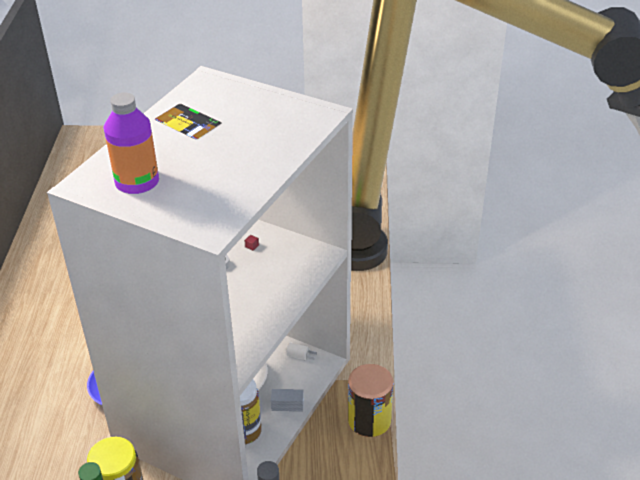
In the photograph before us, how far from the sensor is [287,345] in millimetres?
1702

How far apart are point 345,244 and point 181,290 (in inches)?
15.31

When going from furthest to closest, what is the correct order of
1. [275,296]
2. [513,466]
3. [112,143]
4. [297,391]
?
[513,466], [297,391], [275,296], [112,143]

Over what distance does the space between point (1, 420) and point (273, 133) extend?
2.427 ft

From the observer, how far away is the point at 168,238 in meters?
1.154

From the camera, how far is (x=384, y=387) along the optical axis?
5.010 ft

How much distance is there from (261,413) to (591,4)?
132.30 inches

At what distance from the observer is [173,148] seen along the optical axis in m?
1.295

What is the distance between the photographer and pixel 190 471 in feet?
4.909

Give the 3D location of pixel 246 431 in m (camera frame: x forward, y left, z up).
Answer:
(1.534, 0.121, -0.314)

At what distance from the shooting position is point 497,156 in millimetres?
3456

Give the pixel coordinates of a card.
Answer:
[188,121]

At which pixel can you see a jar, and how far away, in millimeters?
[116, 459], 1398 millimeters

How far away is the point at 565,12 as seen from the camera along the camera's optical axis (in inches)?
59.83

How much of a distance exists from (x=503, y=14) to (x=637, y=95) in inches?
11.40

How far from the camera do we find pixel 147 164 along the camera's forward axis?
1.199 m

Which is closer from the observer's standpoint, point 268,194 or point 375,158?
point 268,194

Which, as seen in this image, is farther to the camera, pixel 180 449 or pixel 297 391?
pixel 297 391

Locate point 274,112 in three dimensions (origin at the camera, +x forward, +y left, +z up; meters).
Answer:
(1.359, 0.066, 0.185)
